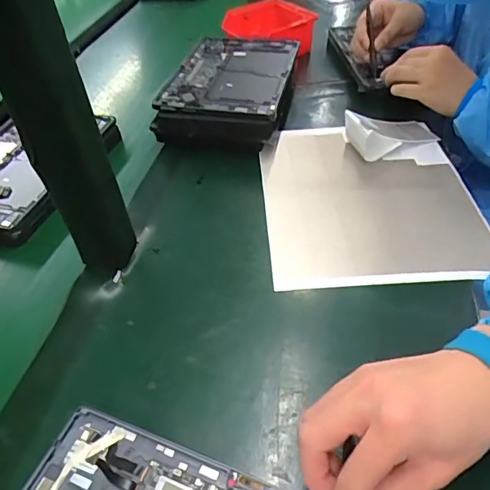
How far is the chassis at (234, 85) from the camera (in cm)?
67.9
